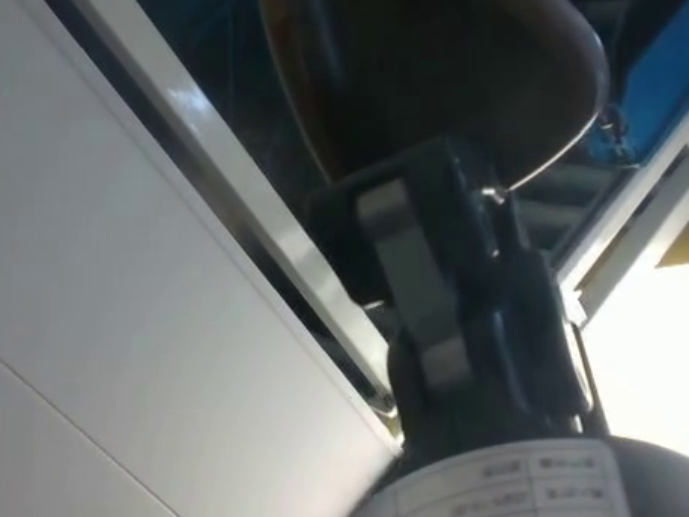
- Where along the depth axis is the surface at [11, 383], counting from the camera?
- 4.7 feet.
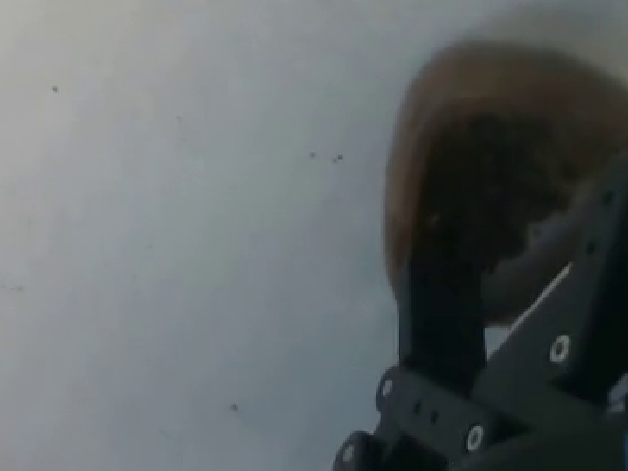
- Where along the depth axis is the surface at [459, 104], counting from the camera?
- 0.9 feet.
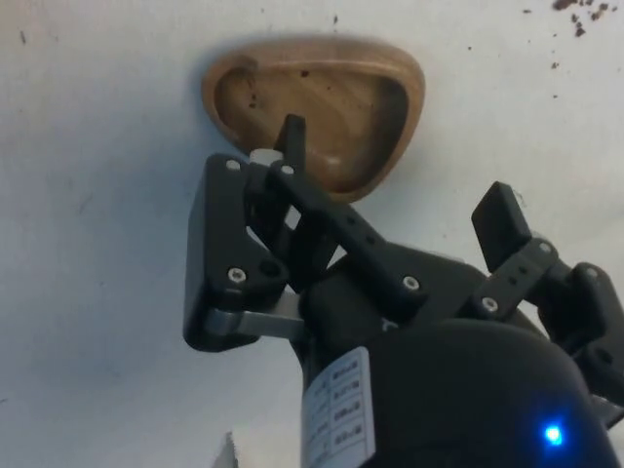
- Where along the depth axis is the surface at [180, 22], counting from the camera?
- 0.8 feet.
